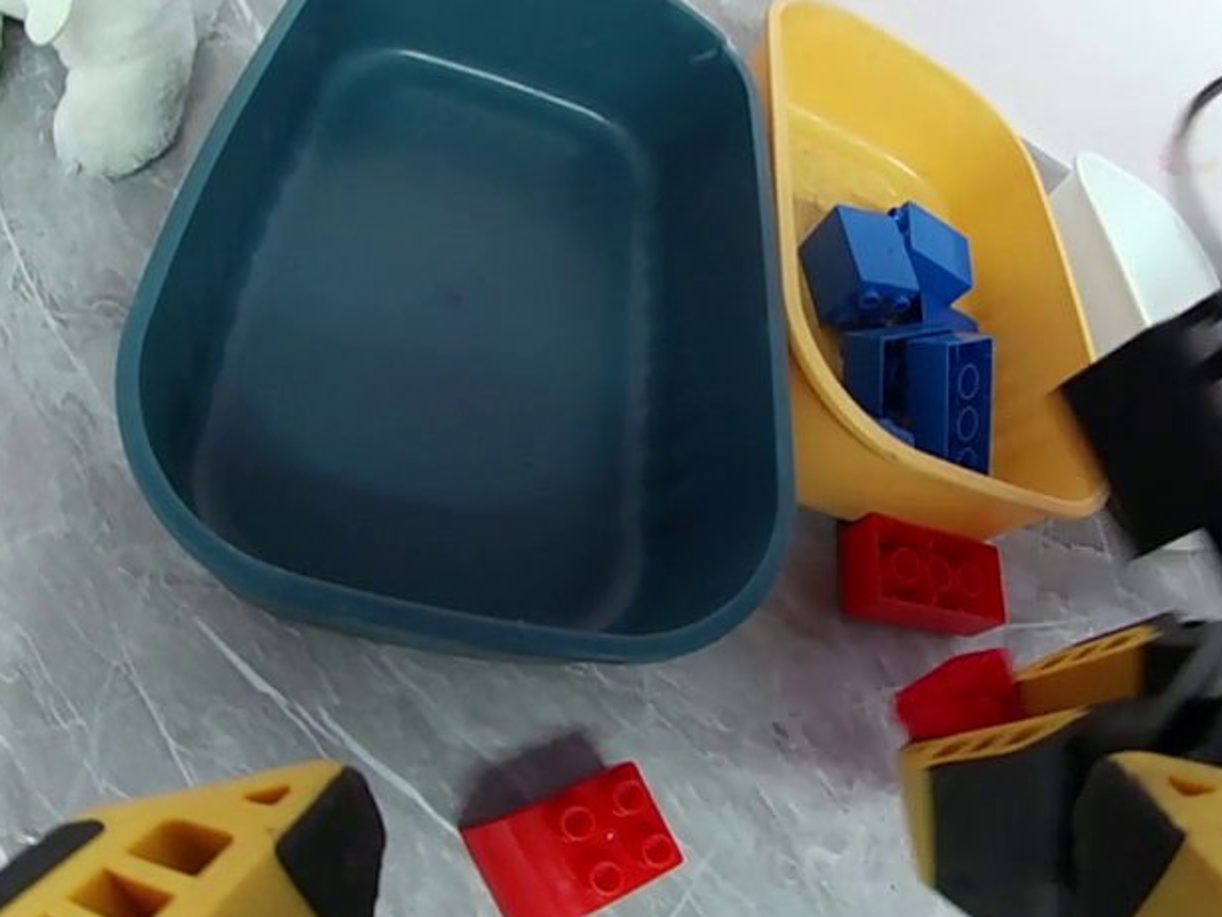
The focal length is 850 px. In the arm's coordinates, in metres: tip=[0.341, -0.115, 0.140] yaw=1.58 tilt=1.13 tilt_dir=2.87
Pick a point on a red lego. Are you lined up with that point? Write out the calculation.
Red lego: at (588, 846)
Spot straight below the gripper: (482, 833)
Gap right in the image ≈ 0.026 m
Gap up in the image ≈ 0.000 m
Image right, in the arm's axes = (cos(yaw), sin(yaw)) = (cos(1.58), sin(1.58)) = (-0.009, 1.000)
Image up, in the arm's axes = (-sin(yaw), cos(yaw)) = (-1.000, -0.009)
Move = gap right * image right + gap up * image up = 0.026 * (-0.009, 1.000) + 0.000 * (-1.000, -0.009) = (0.000, 0.026) m
New position = tip + move = (0.341, -0.115) + (0.000, 0.026) = (0.341, -0.089) m
Length of the move = sqrt(0.000^2 + 0.026^2) = 0.026 m
Lined up (within 0.02 m)? 0.026 >= 0.02, so no
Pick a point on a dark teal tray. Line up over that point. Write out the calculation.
Dark teal tray: at (454, 394)
Spot straight below the gripper: (482, 833)
Gap right in the image ≈ -0.021 m
Gap up in the image ≈ 0.125 m
Image right, in the arm's axes = (cos(yaw), sin(yaw)) = (cos(1.58), sin(1.58)) = (-0.009, 1.000)
Image up, in the arm's axes = (-sin(yaw), cos(yaw)) = (-1.000, -0.009)
Move = gap right * image right + gap up * image up = -0.021 * (-0.009, 1.000) + 0.125 * (-1.000, -0.009) = (-0.125, -0.022) m
New position = tip + move = (0.341, -0.115) + (-0.125, -0.022) = (0.216, -0.137) m
Length of the move = sqrt((-0.125)^2 + (-0.022)^2) = 0.127 m
Lined up before the move (within 0.02 m)? 0.127 >= 0.02, so no
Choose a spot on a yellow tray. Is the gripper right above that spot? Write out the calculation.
Yellow tray: at (875, 128)
Spot straight below the gripper: (482, 833)
Gap right in the image ≈ 0.148 m
Gap up in the image ≈ 0.334 m
Image right, in the arm's axes = (cos(yaw), sin(yaw)) = (cos(1.58), sin(1.58)) = (-0.009, 1.000)
Image up, in the arm's axes = (-sin(yaw), cos(yaw)) = (-1.000, -0.009)
Move = gap right * image right + gap up * image up = 0.148 * (-0.009, 1.000) + 0.334 * (-1.000, -0.009) = (-0.335, 0.145) m
New position = tip + move = (0.341, -0.115) + (-0.335, 0.145) = (0.006, 0.030) m
Length of the move = sqrt((-0.335)^2 + 0.145^2) = 0.365 m
Lined up (within 0.02 m)? 0.365 >= 0.02, so no
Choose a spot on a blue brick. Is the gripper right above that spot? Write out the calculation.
Blue brick: at (947, 364)
Spot straight below the gripper: (482, 833)
Gap right in the image ≈ 0.137 m
Gap up in the image ≈ 0.164 m
Image right, in the arm's axes = (cos(yaw), sin(yaw)) = (cos(1.58), sin(1.58)) = (-0.009, 1.000)
Image up, in the arm's axes = (-sin(yaw), cos(yaw)) = (-1.000, -0.009)
Move = gap right * image right + gap up * image up = 0.137 * (-0.009, 1.000) + 0.164 * (-1.000, -0.009) = (-0.165, 0.136) m
New position = tip + move = (0.341, -0.115) + (-0.165, 0.136) = (0.176, 0.021) m
Length of the move = sqrt((-0.165)^2 + 0.136^2) = 0.214 m
Lined up (within 0.02 m)? 0.214 >= 0.02, so no
